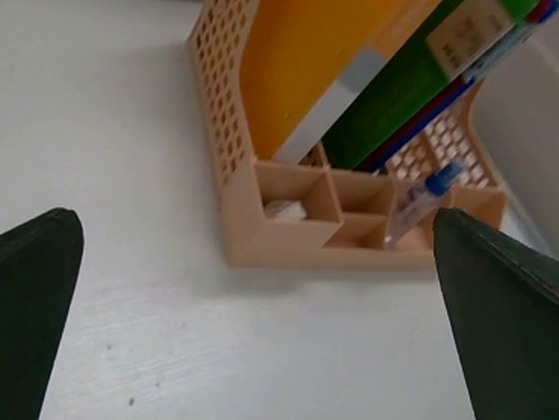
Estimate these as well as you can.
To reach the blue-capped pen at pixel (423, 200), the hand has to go right.
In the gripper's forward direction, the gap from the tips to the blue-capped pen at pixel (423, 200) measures 24.5 cm.
